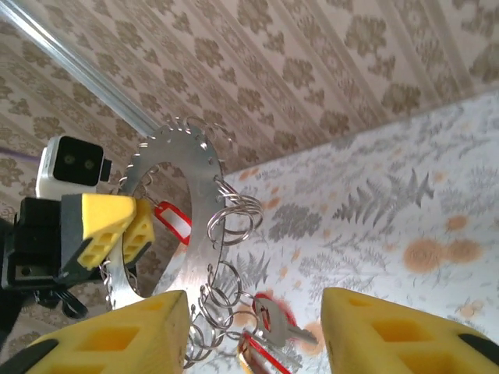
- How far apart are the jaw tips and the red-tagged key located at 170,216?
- about 17.1 centimetres
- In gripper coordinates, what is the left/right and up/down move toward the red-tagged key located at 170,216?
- left: 6.7 centimetres and down: 5.6 centimetres
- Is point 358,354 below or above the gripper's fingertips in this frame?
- below
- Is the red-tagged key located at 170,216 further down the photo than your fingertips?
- no
